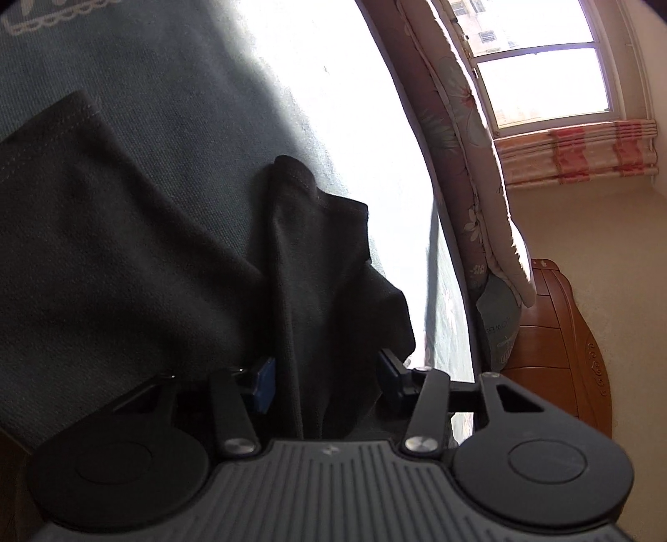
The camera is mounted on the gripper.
How much larger is the depth of the point at <211, 121> than that of the point at <78, 201> (centimetres)? Answer: 6.3 cm
Can you estimate how far the point at <576, 279> is from the point at <486, 231> (centimetres)? Answer: 112.9 cm
What's the camera depth reading for the point at <576, 279> (centimetres)? Answer: 151.9 cm
How far back from the lens is the point at <333, 244> (centimetres)? Answer: 19.4 cm
farther from camera: the point at <580, 380> than the point at <555, 164>? Answer yes or no. Answer: no
Find the distance between the point at <486, 231> and the camera. Answer in centimetres. Answer: 102.0 cm
